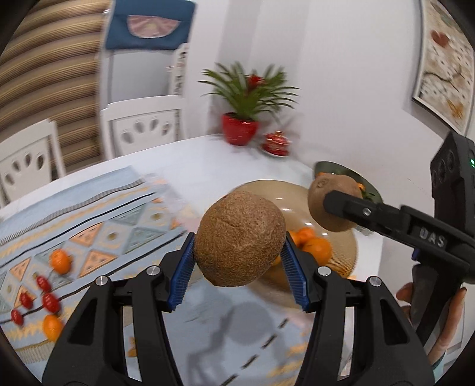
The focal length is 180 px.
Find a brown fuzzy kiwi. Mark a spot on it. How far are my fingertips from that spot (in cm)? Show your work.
Where the fingertips would meet: pixel (237, 238), depth ≈ 13.1 cm
Brown fuzzy kiwi: pixel (240, 239), depth ≈ 8.9 cm
Forward = object depth − fingertip depth = 8.9 − 13.1 = -4.2 cm
Right of the fingertips ≈ 0.1 cm
Down from the fingertips ≈ -1.1 cm
Total distance = √(forward² + right² + down²) = √((-4.2)² + 0.1² + (-1.1)²) = 4.3 cm
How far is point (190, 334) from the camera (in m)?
0.179
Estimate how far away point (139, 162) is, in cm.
50.0
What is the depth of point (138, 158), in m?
0.522
